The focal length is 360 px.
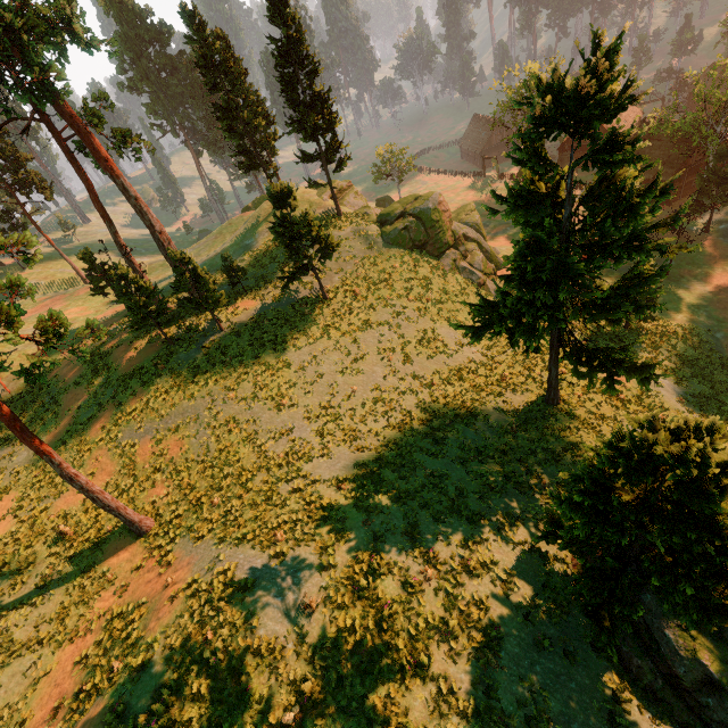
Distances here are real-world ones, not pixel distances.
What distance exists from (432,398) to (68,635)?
20.3 metres

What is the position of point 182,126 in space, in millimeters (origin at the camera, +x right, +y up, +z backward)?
(-35669, 46627, -71562)

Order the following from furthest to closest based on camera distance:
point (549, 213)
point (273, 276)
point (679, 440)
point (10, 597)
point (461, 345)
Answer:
point (273, 276) → point (461, 345) → point (10, 597) → point (549, 213) → point (679, 440)

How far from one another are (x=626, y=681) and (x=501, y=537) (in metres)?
4.84

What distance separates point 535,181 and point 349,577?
1756 centimetres

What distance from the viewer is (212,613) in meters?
11.3

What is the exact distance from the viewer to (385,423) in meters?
21.1

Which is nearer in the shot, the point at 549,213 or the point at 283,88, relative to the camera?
the point at 549,213

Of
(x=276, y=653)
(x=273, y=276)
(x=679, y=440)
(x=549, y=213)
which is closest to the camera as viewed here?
(x=679, y=440)

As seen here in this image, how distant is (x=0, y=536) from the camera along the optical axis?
18.8 m

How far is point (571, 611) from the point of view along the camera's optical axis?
12016 millimetres

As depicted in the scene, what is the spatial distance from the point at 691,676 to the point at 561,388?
49.5 ft

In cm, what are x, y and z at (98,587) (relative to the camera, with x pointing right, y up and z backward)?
(-1170, -984, -1603)

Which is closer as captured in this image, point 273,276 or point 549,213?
point 549,213

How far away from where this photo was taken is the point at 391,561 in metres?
12.6

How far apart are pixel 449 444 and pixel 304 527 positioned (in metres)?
8.29

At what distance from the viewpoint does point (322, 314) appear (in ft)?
87.7

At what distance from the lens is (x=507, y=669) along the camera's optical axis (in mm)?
10070

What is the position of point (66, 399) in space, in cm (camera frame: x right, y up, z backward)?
(-2132, -257, -2609)

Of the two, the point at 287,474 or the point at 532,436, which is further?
the point at 532,436

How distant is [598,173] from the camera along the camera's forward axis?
12781mm

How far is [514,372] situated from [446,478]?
12.0 m

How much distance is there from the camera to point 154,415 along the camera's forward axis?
22219mm
